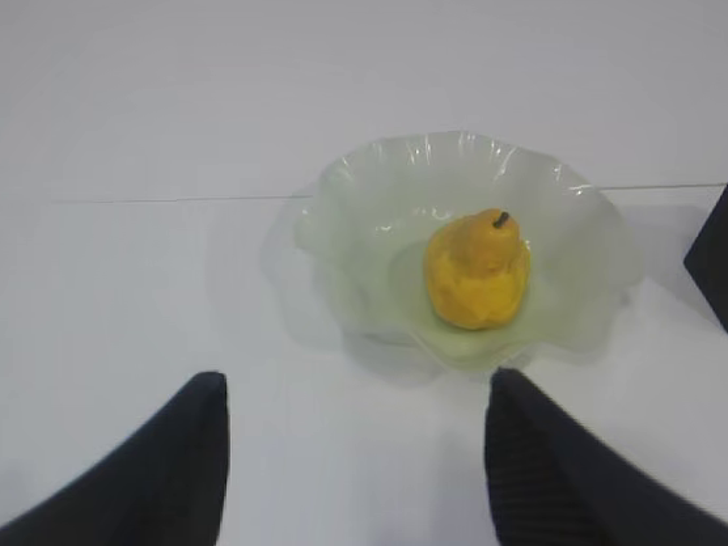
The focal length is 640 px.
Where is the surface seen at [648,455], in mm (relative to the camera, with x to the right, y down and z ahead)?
(159, 102, 373)

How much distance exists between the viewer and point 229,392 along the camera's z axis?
0.382 meters

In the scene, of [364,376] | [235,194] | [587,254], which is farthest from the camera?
[235,194]

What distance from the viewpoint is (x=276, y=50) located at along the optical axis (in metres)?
0.664

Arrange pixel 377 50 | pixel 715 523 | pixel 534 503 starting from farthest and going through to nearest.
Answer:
1. pixel 377 50
2. pixel 534 503
3. pixel 715 523

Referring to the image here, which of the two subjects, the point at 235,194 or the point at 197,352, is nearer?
the point at 197,352

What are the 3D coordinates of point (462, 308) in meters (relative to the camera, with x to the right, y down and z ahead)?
(0.060, 0.022, 0.397)

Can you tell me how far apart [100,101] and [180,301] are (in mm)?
264

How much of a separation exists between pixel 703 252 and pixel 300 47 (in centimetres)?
43.3

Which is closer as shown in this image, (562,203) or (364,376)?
(364,376)

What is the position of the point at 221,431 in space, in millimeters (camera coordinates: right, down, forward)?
(-25, 28, 113)

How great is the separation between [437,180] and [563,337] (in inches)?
5.96

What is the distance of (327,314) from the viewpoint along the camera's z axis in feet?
1.403

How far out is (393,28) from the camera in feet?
2.342

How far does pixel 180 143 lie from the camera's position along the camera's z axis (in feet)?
1.792

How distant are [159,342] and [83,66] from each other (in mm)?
359

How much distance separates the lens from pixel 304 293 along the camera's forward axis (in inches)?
17.27

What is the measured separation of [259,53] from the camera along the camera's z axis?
0.660 metres

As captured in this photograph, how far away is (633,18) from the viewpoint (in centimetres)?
76.2

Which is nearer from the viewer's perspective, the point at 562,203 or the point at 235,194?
the point at 562,203

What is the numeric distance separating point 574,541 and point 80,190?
49.3cm

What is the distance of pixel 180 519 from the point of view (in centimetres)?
9.1

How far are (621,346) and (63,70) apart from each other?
0.550 meters
